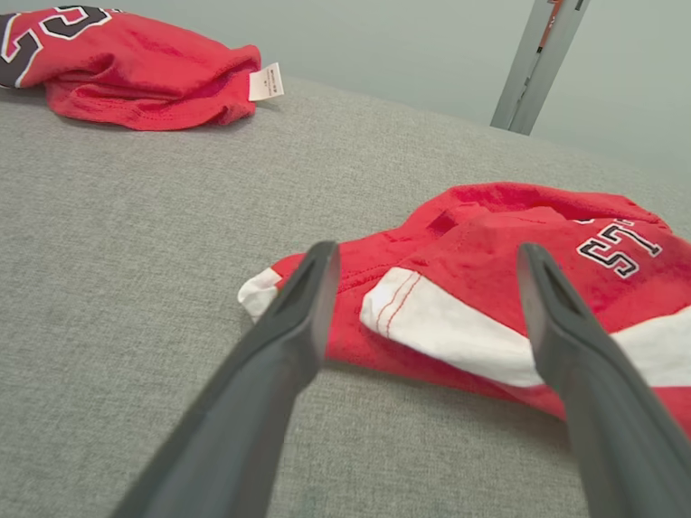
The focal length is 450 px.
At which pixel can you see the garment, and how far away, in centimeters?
(649, 347), 15.5 centimeters

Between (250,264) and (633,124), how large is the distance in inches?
29.56

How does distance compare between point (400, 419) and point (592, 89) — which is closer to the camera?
point (400, 419)

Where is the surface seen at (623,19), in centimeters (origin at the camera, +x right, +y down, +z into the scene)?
(42.3, -36.8, 59.1)

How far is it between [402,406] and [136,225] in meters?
0.16

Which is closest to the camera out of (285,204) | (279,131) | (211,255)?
(211,255)

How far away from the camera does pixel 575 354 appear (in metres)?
0.07

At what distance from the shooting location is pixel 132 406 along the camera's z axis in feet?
0.59

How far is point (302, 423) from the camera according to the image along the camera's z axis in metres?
0.18

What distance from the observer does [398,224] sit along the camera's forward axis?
10.66 inches

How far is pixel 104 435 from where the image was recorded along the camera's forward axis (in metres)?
0.17

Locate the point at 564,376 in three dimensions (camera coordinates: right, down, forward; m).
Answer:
(0.039, 0.021, 0.074)

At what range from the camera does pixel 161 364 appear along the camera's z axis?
192 millimetres

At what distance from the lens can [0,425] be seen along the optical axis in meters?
0.17

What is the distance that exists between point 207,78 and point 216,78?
1.5 cm

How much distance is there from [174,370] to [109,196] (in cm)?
11.9

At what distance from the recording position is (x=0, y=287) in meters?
0.21

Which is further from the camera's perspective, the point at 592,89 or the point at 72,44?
the point at 592,89
